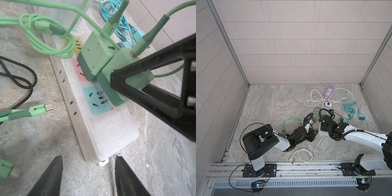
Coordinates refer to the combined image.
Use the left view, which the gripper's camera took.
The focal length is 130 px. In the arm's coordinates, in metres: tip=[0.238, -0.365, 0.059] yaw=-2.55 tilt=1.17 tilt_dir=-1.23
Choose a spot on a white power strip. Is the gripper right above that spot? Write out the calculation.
White power strip: pixel (109, 135)
Going straight down, the gripper lands at: (61, 171)
Gap right in the picture ≈ 0.039 m
Gap up in the picture ≈ 0.029 m
Picture right, in the arm's axes = (cos(yaw), sin(yaw)) = (cos(-2.55), sin(-2.55)) = (-0.830, -0.558)
Picture up, in the arm's axes = (-sin(yaw), cos(yaw)) = (0.558, -0.830)
Move = gap right * picture right + gap up * picture up = 0.039 * (-0.830, -0.558) + 0.029 * (0.558, -0.830) = (-0.016, -0.046) m
Target = tip + move = (0.238, -0.365) + (-0.016, -0.046) = (0.222, -0.411) m
Distance to move = sqrt((-0.016)^2 + (-0.046)^2) = 0.049 m
Lined up (within 0.02 m)? 0.049 >= 0.02, so no
